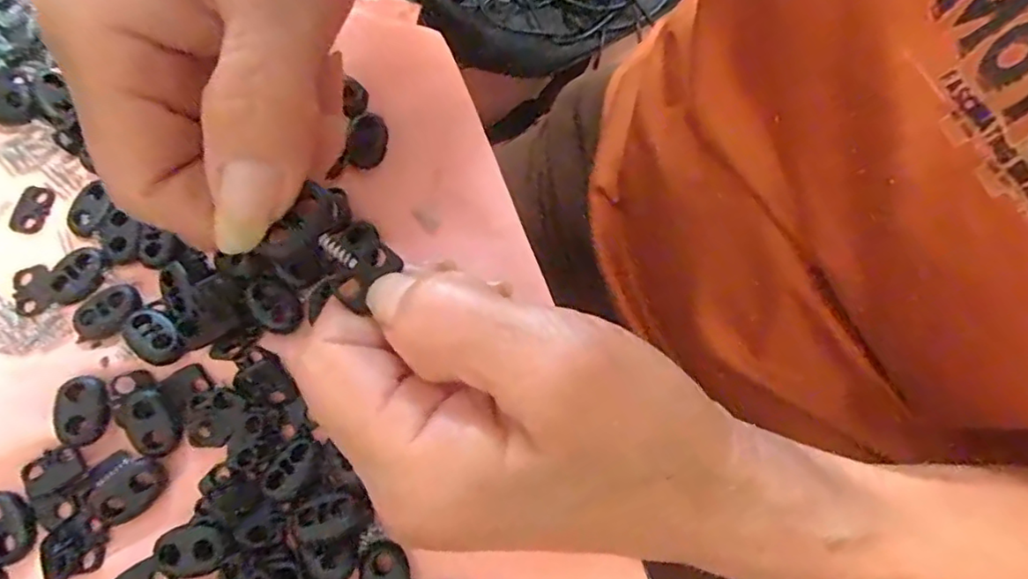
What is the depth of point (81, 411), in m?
0.188
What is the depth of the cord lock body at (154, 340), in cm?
19.5
